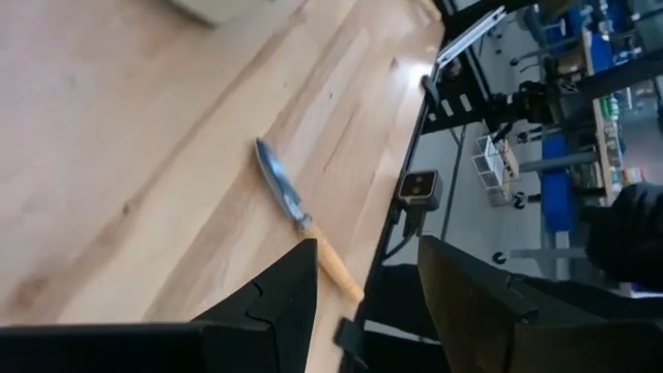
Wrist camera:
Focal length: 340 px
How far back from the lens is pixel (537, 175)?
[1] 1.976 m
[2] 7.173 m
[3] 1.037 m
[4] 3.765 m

[4]

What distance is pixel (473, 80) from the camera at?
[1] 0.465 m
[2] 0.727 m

[2]

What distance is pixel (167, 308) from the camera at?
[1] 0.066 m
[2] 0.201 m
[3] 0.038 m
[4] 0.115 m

[2]

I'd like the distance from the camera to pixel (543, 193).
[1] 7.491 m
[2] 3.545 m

[2]

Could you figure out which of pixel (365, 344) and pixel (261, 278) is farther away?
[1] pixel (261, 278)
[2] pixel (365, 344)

[2]

